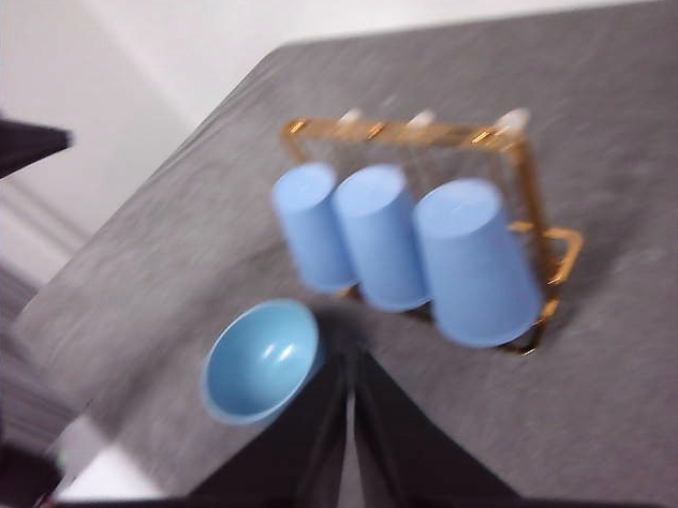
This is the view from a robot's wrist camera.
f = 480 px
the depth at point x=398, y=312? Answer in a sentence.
From the lens, point x=398, y=312 is about 18.5 in away.
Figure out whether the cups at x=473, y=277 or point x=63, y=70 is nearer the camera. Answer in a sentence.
Of the cups at x=473, y=277 and point x=63, y=70, the one nearer the lens is the cups at x=473, y=277.
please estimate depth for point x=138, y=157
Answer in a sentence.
Seen from the camera, point x=138, y=157 lies at a depth of 55.9 in.
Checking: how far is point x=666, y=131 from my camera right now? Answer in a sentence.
The distance between the lens and point x=666, y=131 is 18.1 in.
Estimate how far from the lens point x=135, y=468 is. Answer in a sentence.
The z-distance from the camera to point x=135, y=468 is 19.5 in.
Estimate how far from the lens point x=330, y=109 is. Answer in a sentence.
Point x=330, y=109 sits 30.7 in from the camera.
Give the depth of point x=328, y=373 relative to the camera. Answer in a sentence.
Measured from the camera, point x=328, y=373 is 4.2 in away.
